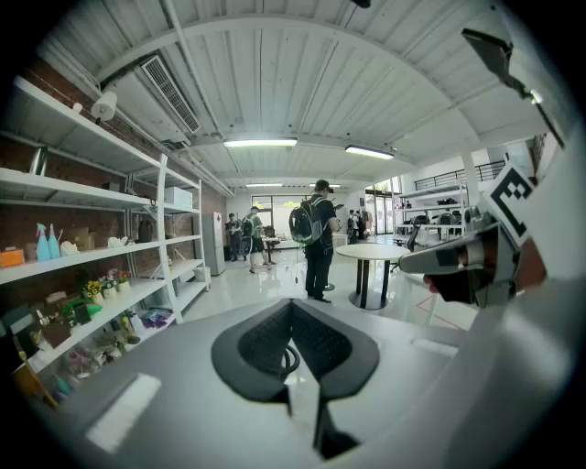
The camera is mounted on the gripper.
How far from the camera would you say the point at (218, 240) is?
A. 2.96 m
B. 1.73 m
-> A
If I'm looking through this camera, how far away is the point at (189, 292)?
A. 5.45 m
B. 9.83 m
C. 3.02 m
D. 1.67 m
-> D
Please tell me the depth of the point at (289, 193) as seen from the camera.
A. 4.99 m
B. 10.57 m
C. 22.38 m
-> A
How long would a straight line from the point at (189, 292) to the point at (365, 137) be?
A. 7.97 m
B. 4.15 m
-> B
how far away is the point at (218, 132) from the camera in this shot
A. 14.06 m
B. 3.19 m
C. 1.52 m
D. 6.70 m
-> C
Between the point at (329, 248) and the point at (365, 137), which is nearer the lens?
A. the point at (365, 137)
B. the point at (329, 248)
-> B
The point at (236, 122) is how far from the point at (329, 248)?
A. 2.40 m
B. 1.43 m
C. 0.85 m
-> A
